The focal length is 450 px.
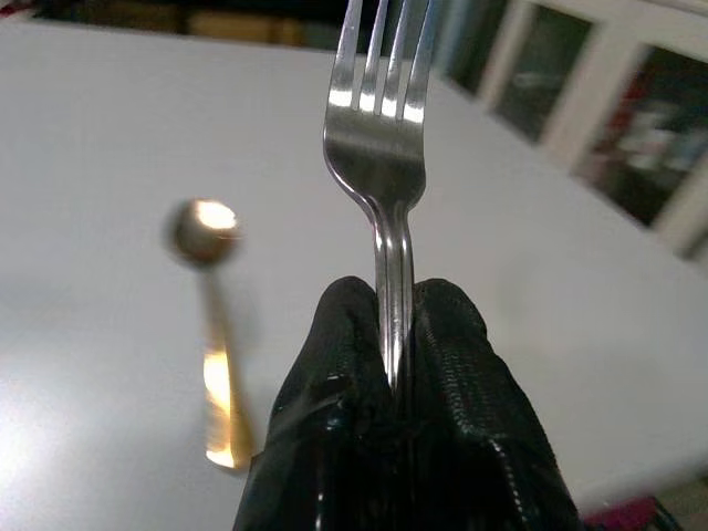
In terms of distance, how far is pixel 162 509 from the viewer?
17.3cm

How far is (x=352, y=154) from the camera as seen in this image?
0.373 feet

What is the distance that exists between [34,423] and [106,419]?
0.092ft

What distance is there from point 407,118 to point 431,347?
0.070 meters

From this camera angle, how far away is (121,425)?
195 millimetres

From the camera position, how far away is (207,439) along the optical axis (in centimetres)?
19.9

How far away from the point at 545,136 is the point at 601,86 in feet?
0.473

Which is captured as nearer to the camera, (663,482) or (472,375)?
(472,375)

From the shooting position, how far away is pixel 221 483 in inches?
7.30

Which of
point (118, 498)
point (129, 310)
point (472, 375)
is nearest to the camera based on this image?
point (472, 375)

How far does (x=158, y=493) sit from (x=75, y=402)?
6.0cm

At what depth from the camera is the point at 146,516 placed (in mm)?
171

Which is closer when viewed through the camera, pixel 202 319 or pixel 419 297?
pixel 419 297

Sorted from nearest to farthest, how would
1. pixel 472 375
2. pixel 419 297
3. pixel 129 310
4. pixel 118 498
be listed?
pixel 472 375 < pixel 419 297 < pixel 118 498 < pixel 129 310

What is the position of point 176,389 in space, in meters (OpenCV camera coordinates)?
(-0.085, 0.062, 0.213)

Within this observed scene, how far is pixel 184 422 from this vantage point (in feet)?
0.663

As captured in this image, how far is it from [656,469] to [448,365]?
0.842ft

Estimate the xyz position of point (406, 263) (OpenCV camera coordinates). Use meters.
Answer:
(0.011, 0.001, 0.096)

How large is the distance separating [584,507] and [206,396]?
0.197 meters

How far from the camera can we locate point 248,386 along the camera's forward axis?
0.728 feet

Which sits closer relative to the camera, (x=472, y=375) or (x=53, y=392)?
(x=472, y=375)

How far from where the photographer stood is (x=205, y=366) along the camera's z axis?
0.225 m

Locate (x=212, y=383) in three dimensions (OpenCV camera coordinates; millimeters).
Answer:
(-70, 60, 220)
